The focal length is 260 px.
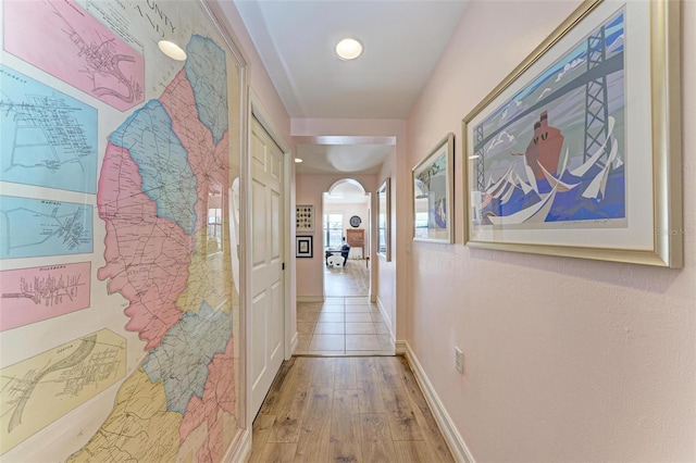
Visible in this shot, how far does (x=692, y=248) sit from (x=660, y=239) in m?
0.04

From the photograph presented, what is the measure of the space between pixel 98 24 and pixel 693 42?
121 centimetres

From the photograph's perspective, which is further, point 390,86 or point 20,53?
point 390,86

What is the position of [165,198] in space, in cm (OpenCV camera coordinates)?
(-56, -10, 82)

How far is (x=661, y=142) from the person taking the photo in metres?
0.51

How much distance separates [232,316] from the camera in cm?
129

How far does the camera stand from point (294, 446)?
1546 mm

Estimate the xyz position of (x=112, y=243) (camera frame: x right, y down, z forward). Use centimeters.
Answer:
(-57, 3, 64)

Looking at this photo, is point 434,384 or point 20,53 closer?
point 20,53

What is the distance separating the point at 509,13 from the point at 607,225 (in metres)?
0.91

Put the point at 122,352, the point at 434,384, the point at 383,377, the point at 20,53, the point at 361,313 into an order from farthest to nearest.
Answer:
the point at 361,313, the point at 383,377, the point at 434,384, the point at 122,352, the point at 20,53

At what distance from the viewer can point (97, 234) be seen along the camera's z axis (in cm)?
60

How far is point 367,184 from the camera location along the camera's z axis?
4.84 metres

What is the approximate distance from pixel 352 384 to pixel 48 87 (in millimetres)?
2327

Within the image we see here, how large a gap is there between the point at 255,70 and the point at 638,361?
6.68ft

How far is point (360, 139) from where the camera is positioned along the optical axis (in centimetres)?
265

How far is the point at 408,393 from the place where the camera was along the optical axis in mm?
2021

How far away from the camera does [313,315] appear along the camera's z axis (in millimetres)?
3936

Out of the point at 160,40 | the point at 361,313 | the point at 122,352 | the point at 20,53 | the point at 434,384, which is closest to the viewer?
the point at 20,53

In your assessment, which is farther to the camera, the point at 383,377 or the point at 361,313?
the point at 361,313

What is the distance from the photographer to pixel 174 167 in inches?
33.9

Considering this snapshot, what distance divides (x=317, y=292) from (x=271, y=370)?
265 centimetres

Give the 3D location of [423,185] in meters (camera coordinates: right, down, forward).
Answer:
(0.59, -0.36, 2.07)
